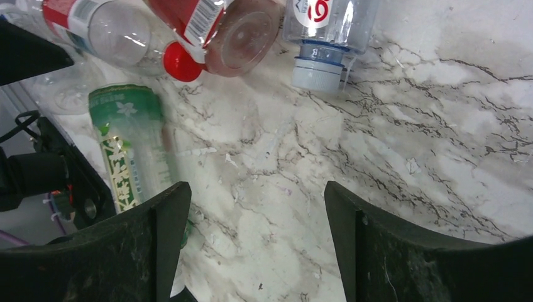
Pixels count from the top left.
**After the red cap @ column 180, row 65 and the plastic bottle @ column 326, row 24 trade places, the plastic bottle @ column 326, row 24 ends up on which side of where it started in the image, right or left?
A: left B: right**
A

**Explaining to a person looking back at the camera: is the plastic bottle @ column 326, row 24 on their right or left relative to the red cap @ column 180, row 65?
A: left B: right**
A

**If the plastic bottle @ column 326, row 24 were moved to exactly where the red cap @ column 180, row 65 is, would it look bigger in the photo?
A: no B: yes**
A

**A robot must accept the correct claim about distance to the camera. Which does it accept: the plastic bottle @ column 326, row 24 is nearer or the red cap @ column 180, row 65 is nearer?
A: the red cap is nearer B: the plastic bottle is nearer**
B

